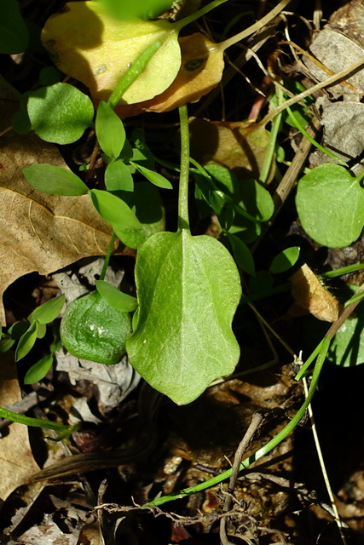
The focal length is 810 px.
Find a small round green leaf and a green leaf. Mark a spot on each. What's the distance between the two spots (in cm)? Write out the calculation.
Small round green leaf: pixel (95, 329), depth ≈ 16.1 cm
Green leaf: pixel (185, 313), depth ≈ 15.5 cm
Offset across the image ≈ 1.8 cm
Depth offset = 16.1 - 15.5 = 0.6 cm
Distance = √(offset across the image² + depth offset²) = √(1.8² + 0.6²) = 1.9 cm
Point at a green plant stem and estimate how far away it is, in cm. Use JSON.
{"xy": [262, 450], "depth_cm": 16.3}
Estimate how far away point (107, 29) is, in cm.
15.5
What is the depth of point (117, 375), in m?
0.175
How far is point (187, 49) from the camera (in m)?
0.161
